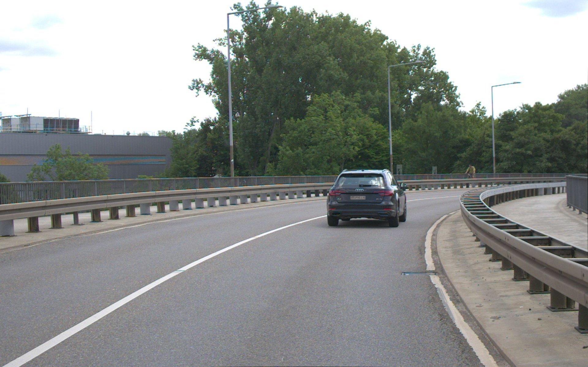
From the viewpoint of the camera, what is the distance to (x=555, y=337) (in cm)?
888

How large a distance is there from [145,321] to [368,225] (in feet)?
54.1

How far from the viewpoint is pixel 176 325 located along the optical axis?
10.1 m

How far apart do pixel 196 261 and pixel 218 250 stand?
2.08m

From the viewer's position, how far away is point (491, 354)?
28.0ft

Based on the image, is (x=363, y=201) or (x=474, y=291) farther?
(x=363, y=201)

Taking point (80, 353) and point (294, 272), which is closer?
point (80, 353)

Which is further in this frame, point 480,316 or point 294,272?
point 294,272

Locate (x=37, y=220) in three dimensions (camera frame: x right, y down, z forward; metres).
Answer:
(-5.36, 0.85, 22.05)

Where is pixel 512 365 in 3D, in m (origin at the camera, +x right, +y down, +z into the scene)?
(1.71, 1.43, 8.14)

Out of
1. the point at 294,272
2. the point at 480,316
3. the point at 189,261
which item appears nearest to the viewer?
the point at 480,316

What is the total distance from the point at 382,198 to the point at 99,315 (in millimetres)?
14863

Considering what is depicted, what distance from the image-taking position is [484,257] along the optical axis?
16589mm

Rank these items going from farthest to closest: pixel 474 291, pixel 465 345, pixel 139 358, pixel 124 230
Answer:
1. pixel 124 230
2. pixel 474 291
3. pixel 465 345
4. pixel 139 358

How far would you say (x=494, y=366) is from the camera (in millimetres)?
8074

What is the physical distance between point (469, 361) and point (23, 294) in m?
6.02

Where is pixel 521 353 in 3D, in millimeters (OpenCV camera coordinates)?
(1820, 1369, 8316)

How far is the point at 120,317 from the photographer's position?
10.5 meters

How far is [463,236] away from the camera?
21.4 m

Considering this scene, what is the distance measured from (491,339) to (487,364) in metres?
1.14

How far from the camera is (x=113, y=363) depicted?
26.7ft

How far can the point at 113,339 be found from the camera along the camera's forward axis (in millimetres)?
9248

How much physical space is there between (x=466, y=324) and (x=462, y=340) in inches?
31.6
